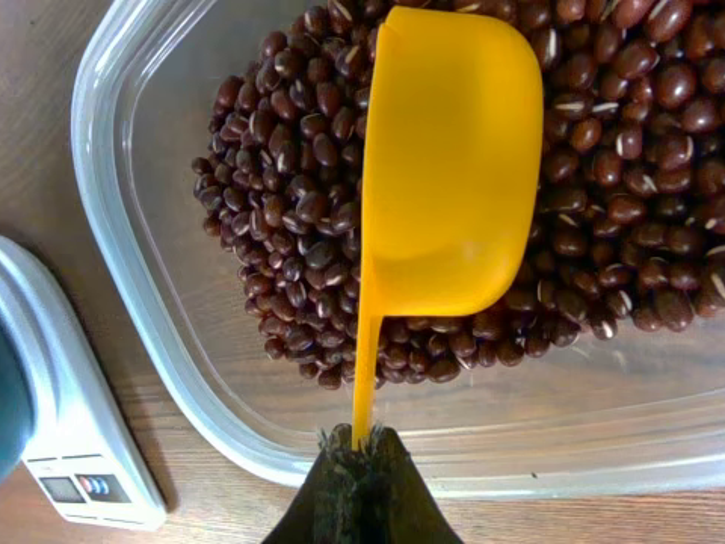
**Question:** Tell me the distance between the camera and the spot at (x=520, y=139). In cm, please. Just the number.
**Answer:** 8.7

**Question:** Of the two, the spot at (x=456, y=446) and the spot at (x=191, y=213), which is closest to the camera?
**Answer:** spot at (x=456, y=446)

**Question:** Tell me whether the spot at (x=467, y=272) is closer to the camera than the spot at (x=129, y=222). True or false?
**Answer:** True

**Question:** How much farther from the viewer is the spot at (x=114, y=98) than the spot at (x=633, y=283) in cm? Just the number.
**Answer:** 2.1

